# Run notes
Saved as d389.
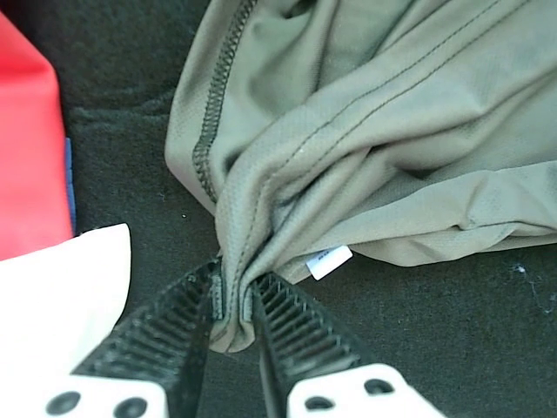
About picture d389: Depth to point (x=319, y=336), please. 9.2 centimetres
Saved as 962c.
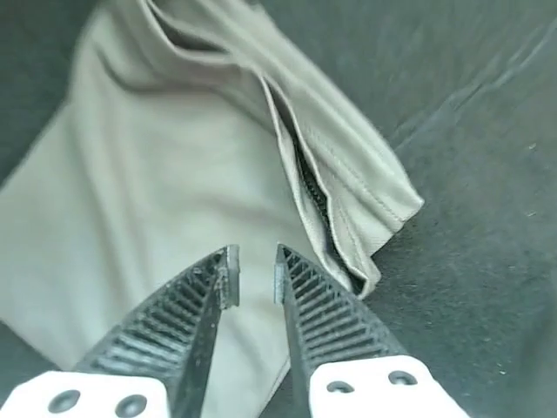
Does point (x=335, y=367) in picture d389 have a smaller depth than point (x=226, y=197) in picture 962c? yes
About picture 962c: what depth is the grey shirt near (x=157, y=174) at 20.2 centimetres
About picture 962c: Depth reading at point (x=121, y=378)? 6.7 centimetres
